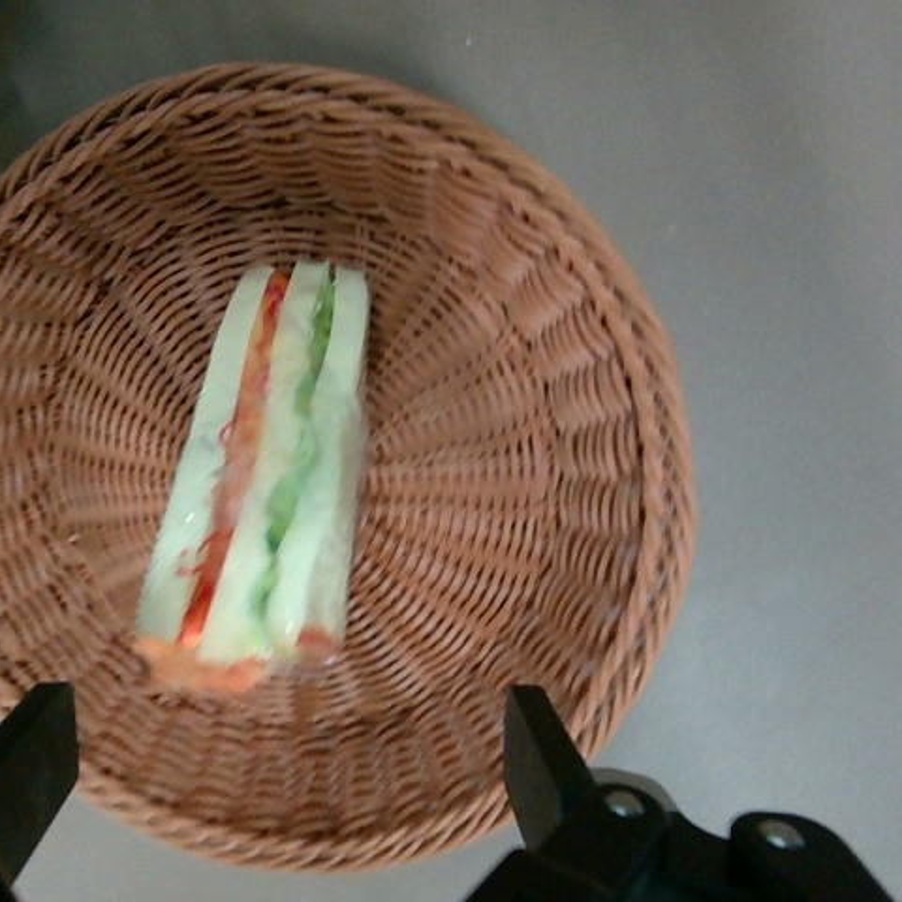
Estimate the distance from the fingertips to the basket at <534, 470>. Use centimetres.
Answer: 14.8
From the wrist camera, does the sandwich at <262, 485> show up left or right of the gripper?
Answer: left
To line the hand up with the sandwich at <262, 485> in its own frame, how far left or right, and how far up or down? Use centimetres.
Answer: left 1.3, up 3.7
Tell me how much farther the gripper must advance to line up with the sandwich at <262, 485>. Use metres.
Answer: 0.052
